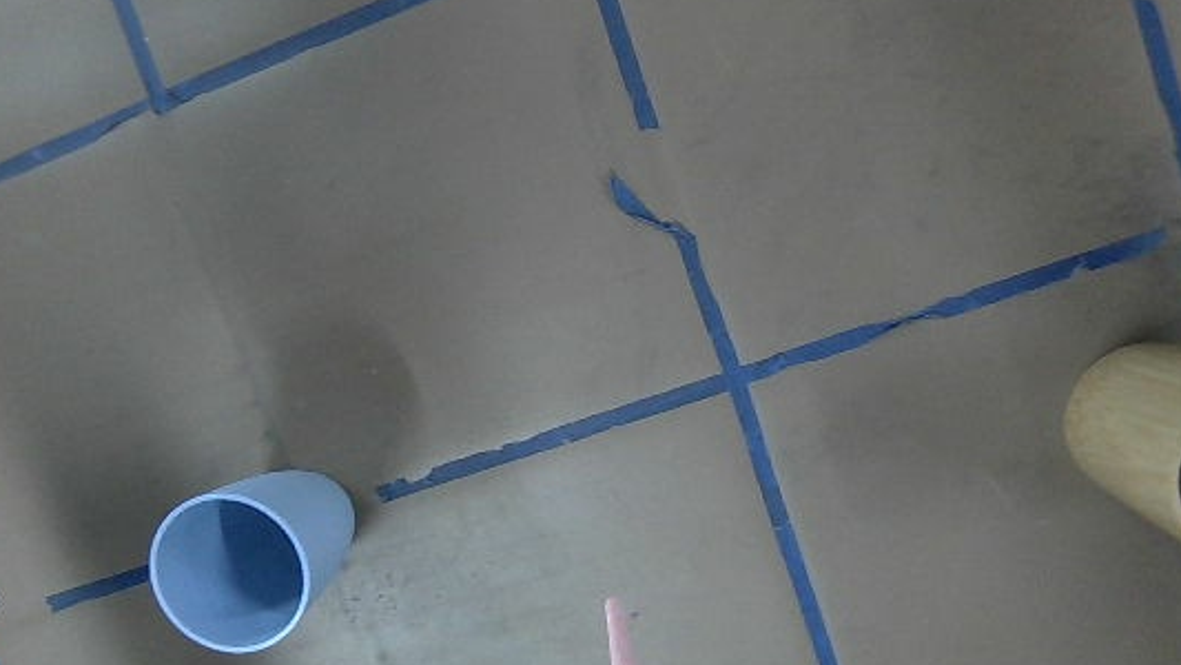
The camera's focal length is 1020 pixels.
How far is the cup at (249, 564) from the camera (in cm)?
51.2
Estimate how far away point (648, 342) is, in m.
0.545
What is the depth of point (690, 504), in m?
0.560
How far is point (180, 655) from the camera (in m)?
0.618
